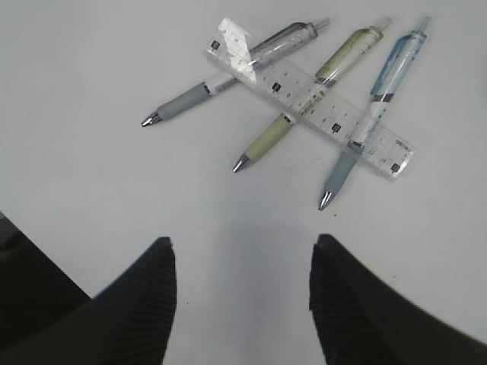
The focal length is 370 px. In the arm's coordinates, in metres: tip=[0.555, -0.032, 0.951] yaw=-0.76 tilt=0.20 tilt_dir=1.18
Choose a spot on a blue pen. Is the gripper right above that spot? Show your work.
Blue pen: at (344, 163)
Going straight down, the gripper lands at: (253, 153)
Error right in the image ≈ 0.066 m
Error up in the image ≈ -0.008 m
Image right, in the arm's axes = (cos(yaw), sin(yaw)) = (cos(-0.76), sin(-0.76)) = (0.725, -0.689)
Image up, in the arm's axes = (-sin(yaw), cos(yaw)) = (0.689, 0.725)
Move = error right * image right + error up * image up = 0.066 * (0.725, -0.689) + (-0.008) * (0.689, 0.725) = (0.042, -0.051) m
Goal = tip + move = (0.555, -0.032) + (0.042, -0.051) = (0.597, -0.083) m
Distance to move = sqrt(0.042^2 + (-0.051)^2) = 0.066 m
Lined up (within 0.02 m)? 0.066 >= 0.02, so no
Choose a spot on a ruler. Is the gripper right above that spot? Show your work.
Ruler: at (332, 120)
Going straight down, the gripper lands at: (253, 153)
Error right in the image ≈ 0.056 m
Error up in the image ≈ 0.023 m
Image right, in the arm's axes = (cos(yaw), sin(yaw)) = (cos(-0.76), sin(-0.76)) = (0.725, -0.689)
Image up, in the arm's axes = (-sin(yaw), cos(yaw)) = (0.689, 0.725)
Move = error right * image right + error up * image up = 0.056 * (0.725, -0.689) + 0.023 * (0.689, 0.725) = (0.056, -0.022) m
Goal = tip + move = (0.555, -0.032) + (0.056, -0.022) = (0.611, -0.054) m
Distance to move = sqrt(0.056^2 + (-0.022)^2) = 0.060 m
Lined up (within 0.02 m)? 0.060 >= 0.02, so no
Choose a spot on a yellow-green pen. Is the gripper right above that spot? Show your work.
Yellow-green pen: at (268, 135)
Going straight down, the gripper lands at: (253, 153)
Error right in the image ≈ 0.011 m
Error up in the image ≈ 0.012 m
Image right, in the arm's axes = (cos(yaw), sin(yaw)) = (cos(-0.76), sin(-0.76)) = (0.725, -0.689)
Image up, in the arm's axes = (-sin(yaw), cos(yaw)) = (0.689, 0.725)
Move = error right * image right + error up * image up = 0.011 * (0.725, -0.689) + 0.012 * (0.689, 0.725) = (0.016, 0.001) m
Goal = tip + move = (0.555, -0.032) + (0.016, 0.001) = (0.571, -0.031) m
Distance to move = sqrt(0.016^2 + 0.001^2) = 0.016 m
Lined up (within 0.02 m)? 0.016 < 0.02, so yes
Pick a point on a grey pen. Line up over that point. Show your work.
Grey pen: at (199, 95)
Going straight down, the gripper lands at: (253, 153)
Error right in the image ≈ -0.039 m
Error up in the image ≈ 0.041 m
Image right, in the arm's axes = (cos(yaw), sin(yaw)) = (cos(-0.76), sin(-0.76)) = (0.725, -0.689)
Image up, in the arm's axes = (-sin(yaw), cos(yaw)) = (0.689, 0.725)
Move = error right * image right + error up * image up = -0.039 * (0.725, -0.689) + 0.041 * (0.689, 0.725) = (0.000, 0.057) m
Goal = tip + move = (0.555, -0.032) + (0.000, 0.057) = (0.555, 0.025) m
Distance to move = sqrt(0.000^2 + 0.057^2) = 0.057 m
Already lined up (within 0.02 m)? 0.057 >= 0.02, so no
